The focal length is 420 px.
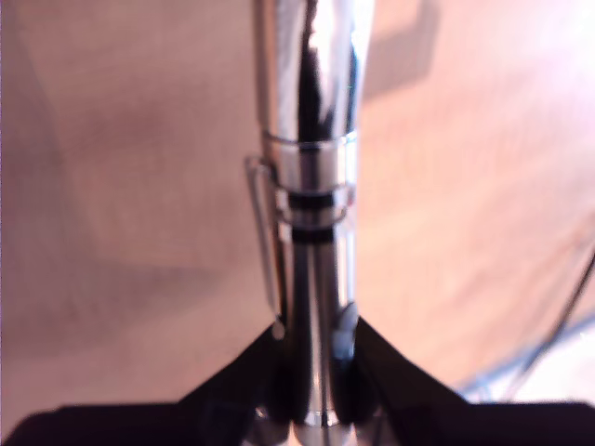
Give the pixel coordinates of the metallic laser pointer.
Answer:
(310, 186)

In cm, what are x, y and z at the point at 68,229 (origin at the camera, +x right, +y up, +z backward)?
(-6.5, 0.1, -11.5)

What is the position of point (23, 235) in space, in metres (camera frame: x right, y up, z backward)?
(-0.074, -0.001, -0.111)

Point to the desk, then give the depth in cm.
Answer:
(120,186), 11.5 cm

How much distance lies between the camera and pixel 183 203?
0.413 feet

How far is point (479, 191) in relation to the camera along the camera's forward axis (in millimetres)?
186

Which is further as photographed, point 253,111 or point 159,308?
point 159,308

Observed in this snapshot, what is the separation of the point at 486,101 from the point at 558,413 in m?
0.130

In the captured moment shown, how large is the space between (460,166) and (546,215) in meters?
0.083

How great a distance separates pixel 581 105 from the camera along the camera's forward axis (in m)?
0.184

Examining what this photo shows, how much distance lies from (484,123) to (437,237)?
0.053 metres

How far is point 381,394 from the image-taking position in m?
0.083

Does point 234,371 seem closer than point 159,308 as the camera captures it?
Yes

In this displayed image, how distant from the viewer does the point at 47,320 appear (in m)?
0.127

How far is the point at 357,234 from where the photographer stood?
0.547ft

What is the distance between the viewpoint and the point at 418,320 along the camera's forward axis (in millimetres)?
224

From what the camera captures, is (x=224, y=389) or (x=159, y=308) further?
(x=159, y=308)

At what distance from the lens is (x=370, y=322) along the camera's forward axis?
0.674ft

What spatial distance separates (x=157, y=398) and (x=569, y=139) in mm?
212
